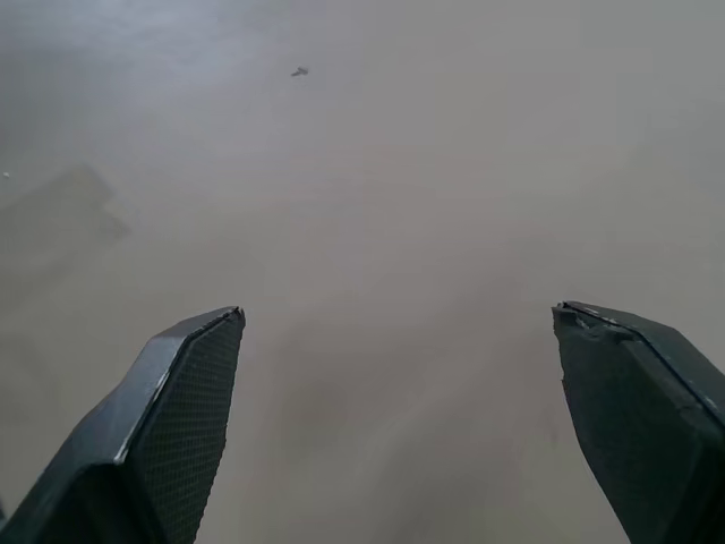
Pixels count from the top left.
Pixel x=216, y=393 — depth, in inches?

I'd estimate 3.3 in.

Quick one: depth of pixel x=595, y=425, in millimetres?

That's 80 mm.

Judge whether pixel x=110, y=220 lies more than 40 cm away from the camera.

No

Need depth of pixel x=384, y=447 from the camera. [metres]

Its depth is about 0.102 m.

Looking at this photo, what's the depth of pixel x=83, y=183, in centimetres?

It's 20.0 cm away.

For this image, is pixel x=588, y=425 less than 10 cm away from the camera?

Yes

